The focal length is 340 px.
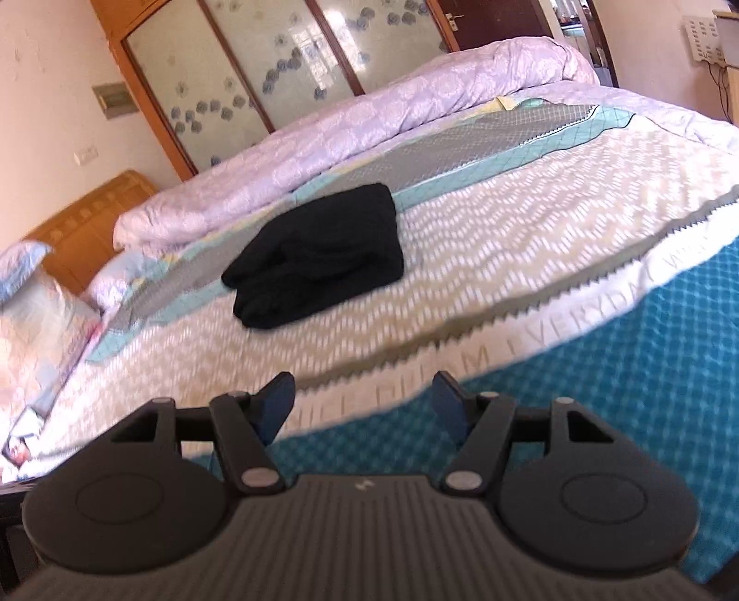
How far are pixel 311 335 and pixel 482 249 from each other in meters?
0.196

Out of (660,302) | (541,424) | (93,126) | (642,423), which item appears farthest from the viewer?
(93,126)

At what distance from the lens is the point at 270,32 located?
5.652 ft

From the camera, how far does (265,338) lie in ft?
1.250

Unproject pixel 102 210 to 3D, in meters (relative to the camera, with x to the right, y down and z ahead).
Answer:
(-1.299, -0.432, 1.307)

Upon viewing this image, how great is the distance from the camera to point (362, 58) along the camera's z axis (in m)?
1.870

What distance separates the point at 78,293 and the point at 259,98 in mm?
1700

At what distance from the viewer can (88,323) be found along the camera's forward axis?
0.789 m

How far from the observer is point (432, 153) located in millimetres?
678

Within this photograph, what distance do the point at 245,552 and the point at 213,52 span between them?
2.620 meters

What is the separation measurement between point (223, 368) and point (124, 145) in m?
2.133

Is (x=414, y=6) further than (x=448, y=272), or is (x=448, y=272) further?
(x=414, y=6)

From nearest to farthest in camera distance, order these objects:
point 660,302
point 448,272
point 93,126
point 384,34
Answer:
point 660,302 → point 448,272 → point 93,126 → point 384,34

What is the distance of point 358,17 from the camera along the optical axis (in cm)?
169.4

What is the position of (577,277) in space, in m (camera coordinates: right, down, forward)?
(0.173, -0.017, 0.244)

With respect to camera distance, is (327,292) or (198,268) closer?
(327,292)

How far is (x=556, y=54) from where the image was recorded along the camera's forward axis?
78.8cm

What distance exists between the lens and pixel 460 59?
3.376 ft

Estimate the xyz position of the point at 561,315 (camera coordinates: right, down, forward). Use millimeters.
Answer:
(144, 13, 224)

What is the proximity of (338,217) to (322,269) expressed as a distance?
11.1cm

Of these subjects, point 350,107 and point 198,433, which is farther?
point 350,107

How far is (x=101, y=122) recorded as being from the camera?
1.449 meters

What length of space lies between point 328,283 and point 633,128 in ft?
1.870
